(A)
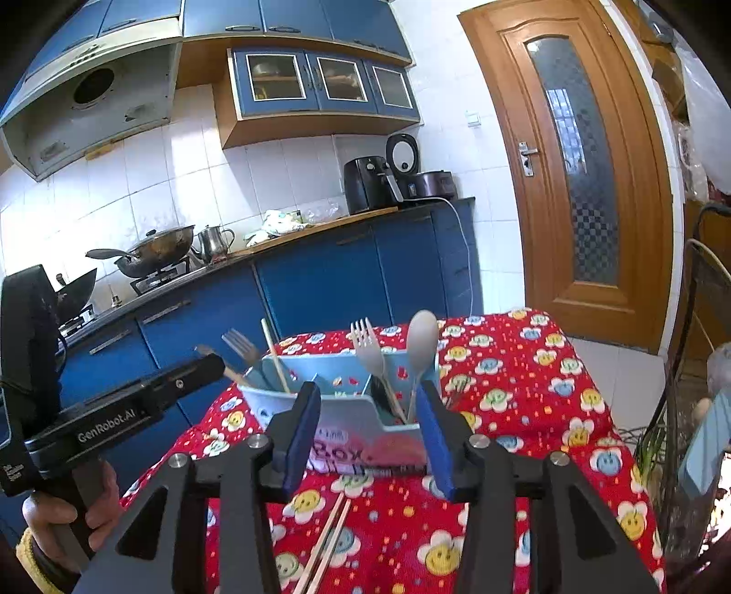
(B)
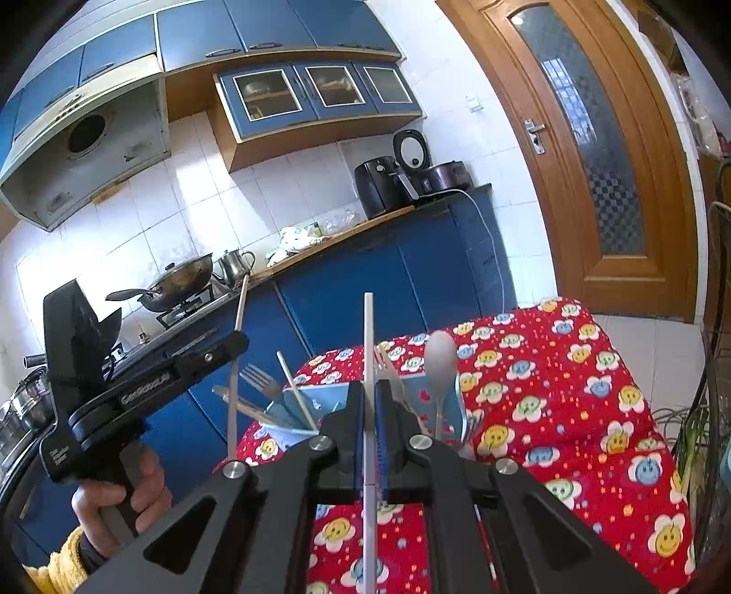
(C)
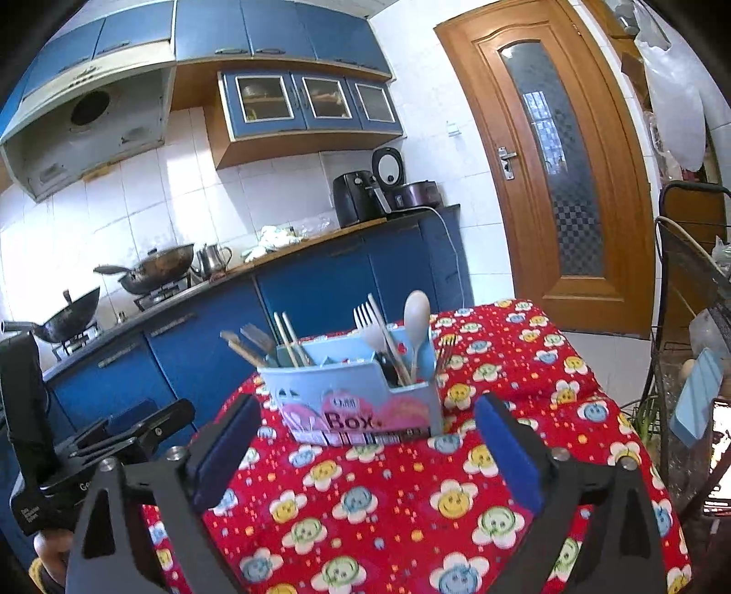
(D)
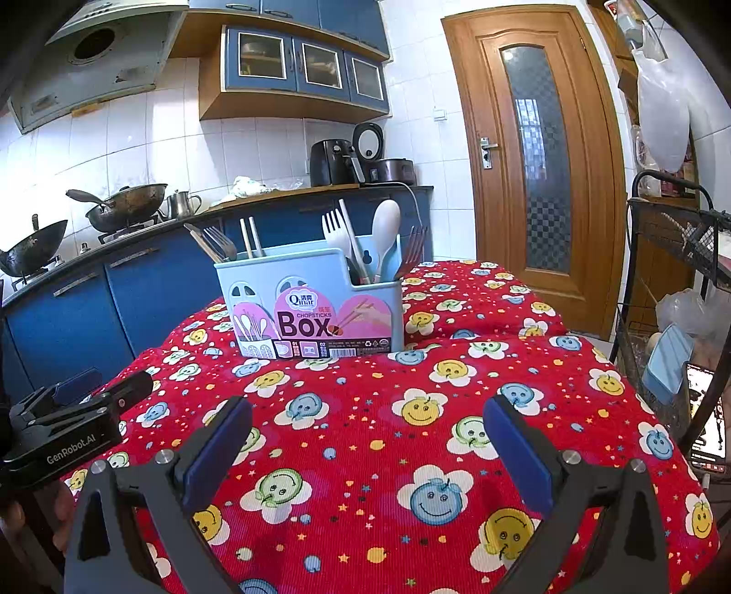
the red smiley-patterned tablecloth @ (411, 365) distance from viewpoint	9.4 inches.
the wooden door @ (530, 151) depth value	41.8 inches.
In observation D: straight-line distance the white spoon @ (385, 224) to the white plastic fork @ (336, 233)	2.1 inches.
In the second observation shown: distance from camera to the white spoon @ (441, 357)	8.2 inches.
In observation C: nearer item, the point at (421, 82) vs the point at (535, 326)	The point at (535, 326).
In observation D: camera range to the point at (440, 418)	6.9 inches.
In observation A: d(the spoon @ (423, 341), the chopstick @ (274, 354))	6.4 inches.
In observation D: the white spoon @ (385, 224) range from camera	10.6 inches.
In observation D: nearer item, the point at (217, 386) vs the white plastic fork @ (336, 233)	The point at (217, 386).
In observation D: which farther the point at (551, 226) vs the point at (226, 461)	The point at (551, 226).
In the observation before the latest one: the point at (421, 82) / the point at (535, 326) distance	65.2 inches.
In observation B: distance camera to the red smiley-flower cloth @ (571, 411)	8.7 inches.
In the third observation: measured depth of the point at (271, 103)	36.9 inches.
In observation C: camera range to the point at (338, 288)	40.1 inches.
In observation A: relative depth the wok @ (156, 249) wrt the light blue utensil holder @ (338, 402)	18.1 inches.
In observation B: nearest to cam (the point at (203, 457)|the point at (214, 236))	The point at (203, 457).
